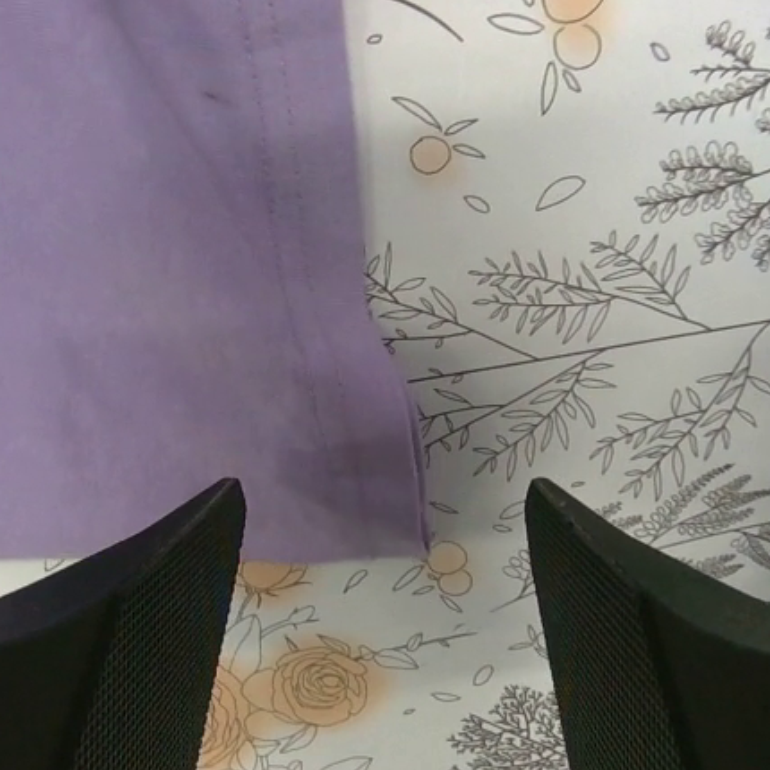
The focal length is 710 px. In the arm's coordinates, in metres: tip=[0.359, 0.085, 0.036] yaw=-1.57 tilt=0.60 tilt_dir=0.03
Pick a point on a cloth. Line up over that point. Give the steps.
Cloth: at (92, 312)
Going straight down, the gripper lands at: (385, 458)
Offset right in the picture: about -0.068 m
Offset up in the picture: about 0.035 m
Picture right, in the arm's axes = (cos(yaw), sin(yaw)) = (cos(-1.57), sin(-1.57)) = (0.001, -1.000)
Picture up, in the arm's axes = (-sin(yaw), cos(yaw)) = (1.000, 0.001)
Move = offset right * picture right + offset up * picture up = -0.068 * (0.001, -1.000) + 0.035 * (1.000, 0.001) = (0.035, 0.068) m
New position = tip + move = (0.359, 0.085) + (0.035, 0.068) = (0.394, 0.153) m
Distance to move = sqrt(0.035^2 + 0.068^2) = 0.076 m
Lined up before the move (within 0.02 m)? 0.076 >= 0.02, so no
